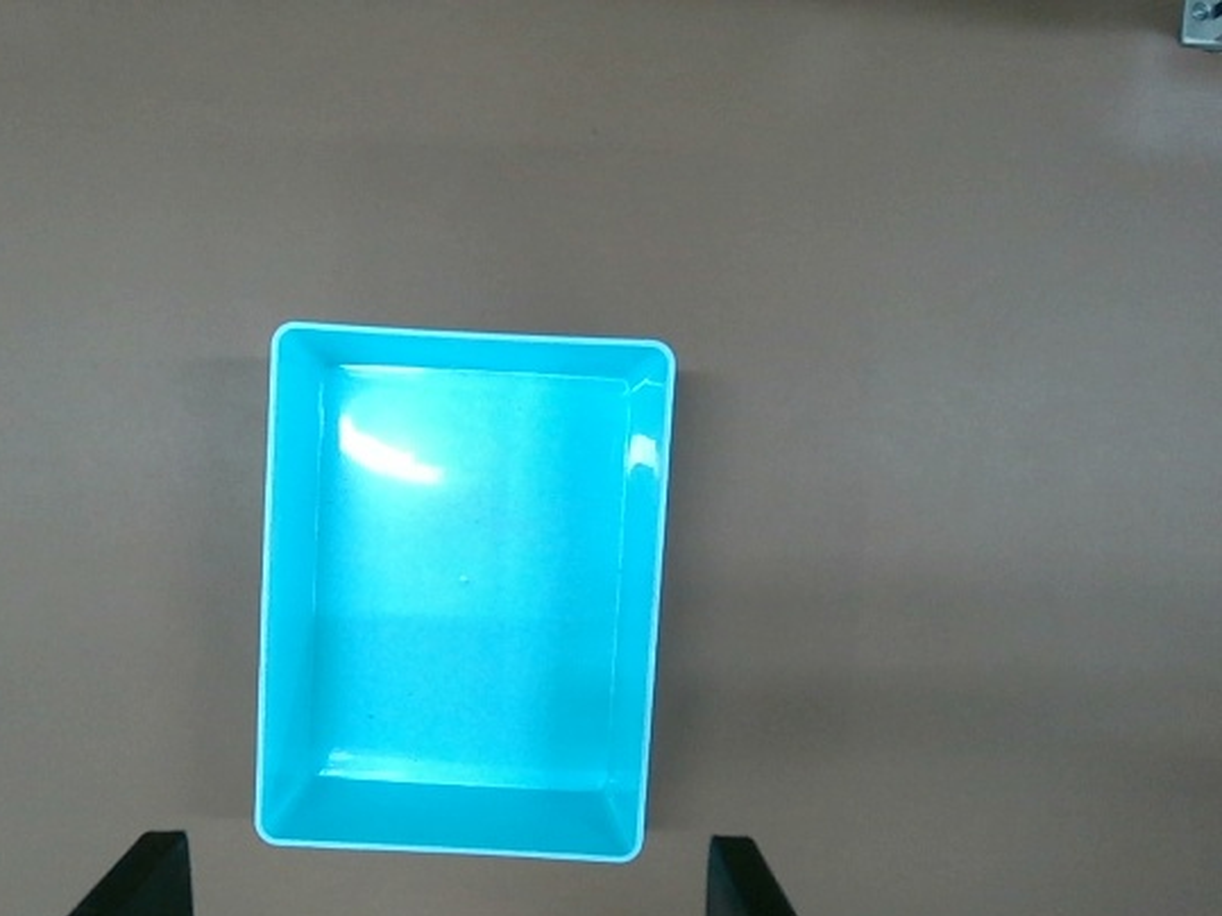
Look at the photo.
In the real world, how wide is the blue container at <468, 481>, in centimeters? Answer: 24.5
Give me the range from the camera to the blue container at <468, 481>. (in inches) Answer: 24.8
